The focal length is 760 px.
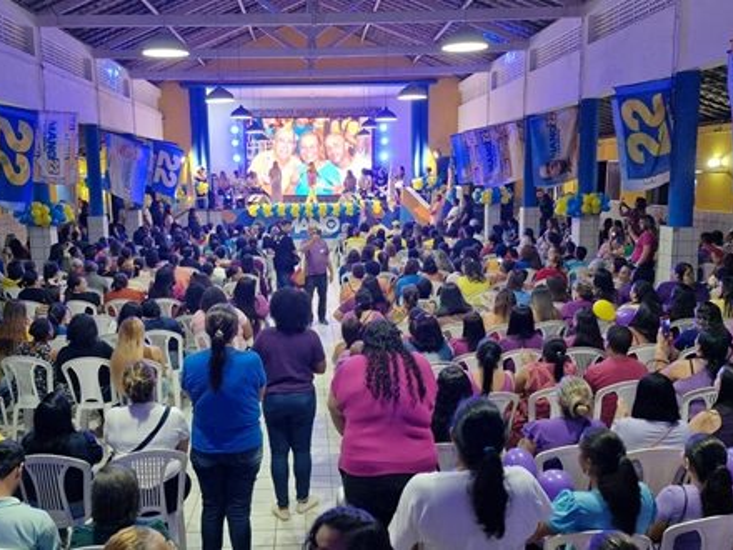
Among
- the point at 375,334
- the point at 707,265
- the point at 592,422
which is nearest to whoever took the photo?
the point at 375,334

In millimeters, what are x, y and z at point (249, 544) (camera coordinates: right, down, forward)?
(-598, 1369, 3836)

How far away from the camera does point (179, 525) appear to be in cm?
380

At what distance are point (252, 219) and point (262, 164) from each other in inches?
245

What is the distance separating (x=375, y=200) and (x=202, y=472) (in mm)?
19184

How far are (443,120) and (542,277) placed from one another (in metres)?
14.7

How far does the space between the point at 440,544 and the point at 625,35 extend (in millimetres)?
9317

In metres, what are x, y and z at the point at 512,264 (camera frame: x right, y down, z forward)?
(1.74, -0.13, 9.25)

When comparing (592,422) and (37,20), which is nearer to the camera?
(592,422)

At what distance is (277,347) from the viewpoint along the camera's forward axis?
13.8 feet

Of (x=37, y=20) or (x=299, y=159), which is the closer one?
(x=37, y=20)

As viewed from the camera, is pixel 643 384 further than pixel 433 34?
No

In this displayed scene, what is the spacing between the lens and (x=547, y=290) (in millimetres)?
6720

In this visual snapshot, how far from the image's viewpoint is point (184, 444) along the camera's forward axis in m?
3.82

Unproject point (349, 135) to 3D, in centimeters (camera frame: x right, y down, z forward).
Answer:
(-63, -493, 2695)

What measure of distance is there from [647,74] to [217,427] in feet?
26.5

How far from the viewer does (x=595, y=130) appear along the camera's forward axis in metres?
12.0

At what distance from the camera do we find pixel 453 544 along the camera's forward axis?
2.48m

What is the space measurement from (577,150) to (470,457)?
10.6 metres

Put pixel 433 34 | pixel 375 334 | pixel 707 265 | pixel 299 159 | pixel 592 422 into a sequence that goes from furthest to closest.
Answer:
pixel 299 159
pixel 433 34
pixel 707 265
pixel 592 422
pixel 375 334

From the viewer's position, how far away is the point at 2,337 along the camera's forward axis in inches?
225

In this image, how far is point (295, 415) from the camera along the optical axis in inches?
171

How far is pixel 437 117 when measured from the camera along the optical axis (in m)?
22.4
